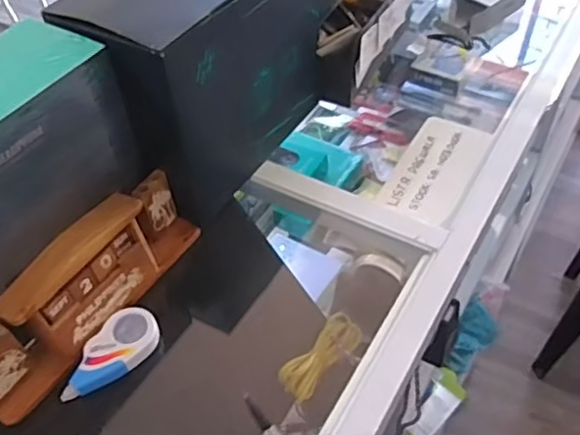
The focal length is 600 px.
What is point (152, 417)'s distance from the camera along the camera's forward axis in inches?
33.17

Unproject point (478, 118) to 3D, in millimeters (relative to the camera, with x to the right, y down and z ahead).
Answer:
(333, -176, 1064)

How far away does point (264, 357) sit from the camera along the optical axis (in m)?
0.951

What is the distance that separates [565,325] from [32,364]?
1.345 metres

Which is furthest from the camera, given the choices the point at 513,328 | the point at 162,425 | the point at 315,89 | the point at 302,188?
the point at 513,328

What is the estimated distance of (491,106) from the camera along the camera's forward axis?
3.504ft

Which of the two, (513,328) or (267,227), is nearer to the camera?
(267,227)

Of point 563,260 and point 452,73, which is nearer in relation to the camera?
point 452,73

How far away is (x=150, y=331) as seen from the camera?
0.530 m

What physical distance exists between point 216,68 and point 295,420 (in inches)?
16.53

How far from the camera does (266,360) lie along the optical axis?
95.1cm

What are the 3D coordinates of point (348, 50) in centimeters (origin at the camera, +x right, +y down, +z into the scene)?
(6.4, -18.5, 66.5)

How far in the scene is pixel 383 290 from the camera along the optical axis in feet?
2.388

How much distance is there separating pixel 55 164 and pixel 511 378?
53.26 inches

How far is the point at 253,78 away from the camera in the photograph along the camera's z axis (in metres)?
0.583

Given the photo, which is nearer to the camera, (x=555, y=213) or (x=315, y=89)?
(x=315, y=89)

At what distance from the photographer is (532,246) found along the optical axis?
1.770 meters

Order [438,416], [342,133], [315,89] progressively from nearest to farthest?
[315,89], [342,133], [438,416]

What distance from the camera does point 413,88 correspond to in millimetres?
1120

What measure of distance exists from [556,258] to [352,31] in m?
1.356

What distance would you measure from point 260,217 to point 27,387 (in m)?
0.481

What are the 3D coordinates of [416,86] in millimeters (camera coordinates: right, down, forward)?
(236, -244, 1121)

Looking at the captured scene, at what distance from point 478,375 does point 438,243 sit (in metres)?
1.073
